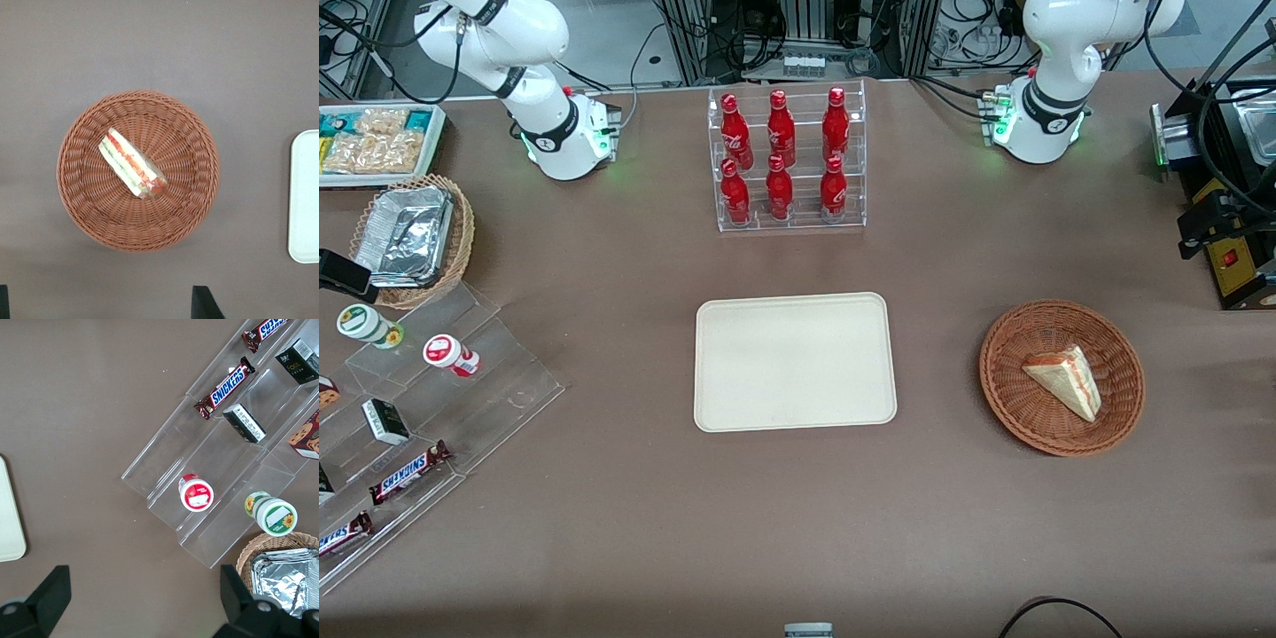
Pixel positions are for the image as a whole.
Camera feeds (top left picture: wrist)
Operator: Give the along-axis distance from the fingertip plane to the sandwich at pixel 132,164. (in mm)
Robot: 357 mm.
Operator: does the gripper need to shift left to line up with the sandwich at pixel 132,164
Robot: Nope.
